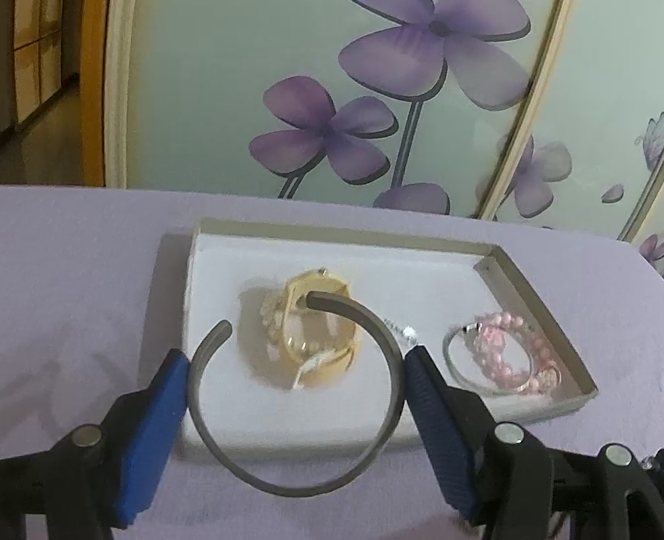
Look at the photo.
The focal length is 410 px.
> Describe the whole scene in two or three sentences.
A gripper with blue pads holds a grey open ring above a shallow white-lined box on a pale purple surface. Inside the box are a yellowish band-like item, pink beads and a silvery ring. Behind it are pale green panels decorated with purple flowers.
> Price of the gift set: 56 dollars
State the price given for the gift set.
The gift set costs 56 dollars.
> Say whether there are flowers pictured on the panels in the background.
Yes, there are flowers.
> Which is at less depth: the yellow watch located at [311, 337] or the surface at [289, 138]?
The yellow watch located at [311, 337]
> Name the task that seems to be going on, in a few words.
Handling a bangle over a jewelry box
